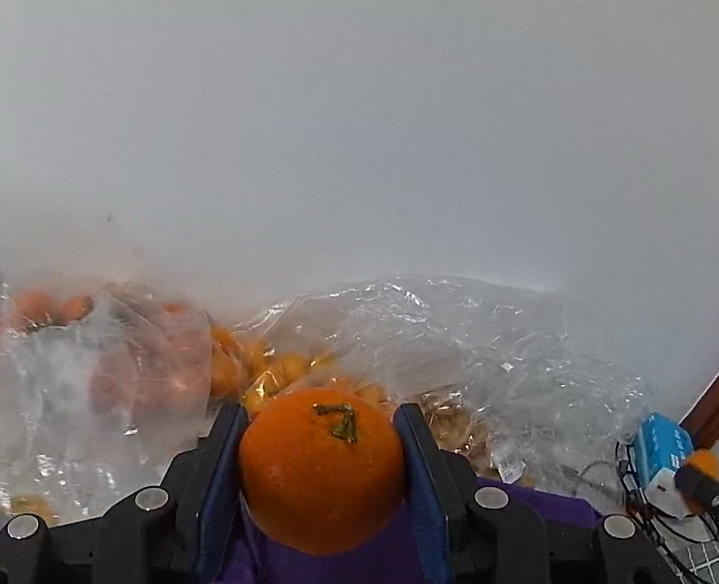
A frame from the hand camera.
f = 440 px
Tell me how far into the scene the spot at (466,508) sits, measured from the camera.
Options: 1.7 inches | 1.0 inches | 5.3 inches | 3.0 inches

3.0 inches

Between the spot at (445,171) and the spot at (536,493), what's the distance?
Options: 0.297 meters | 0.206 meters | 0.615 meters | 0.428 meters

0.297 meters

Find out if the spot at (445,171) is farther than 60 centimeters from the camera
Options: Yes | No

No

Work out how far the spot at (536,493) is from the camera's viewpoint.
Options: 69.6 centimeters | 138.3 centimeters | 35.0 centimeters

35.0 centimeters

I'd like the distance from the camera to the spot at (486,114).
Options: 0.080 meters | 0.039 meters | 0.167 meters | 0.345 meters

0.345 meters

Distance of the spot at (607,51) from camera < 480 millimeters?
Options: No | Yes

Yes

